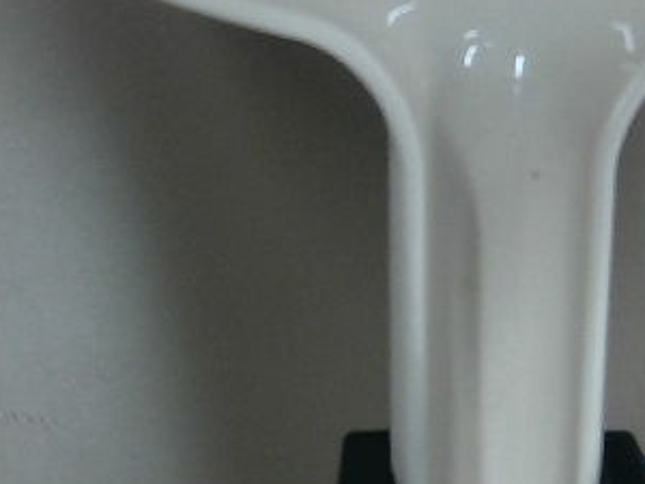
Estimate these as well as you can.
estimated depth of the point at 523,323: 5.7in
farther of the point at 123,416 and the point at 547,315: the point at 123,416
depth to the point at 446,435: 5.9in
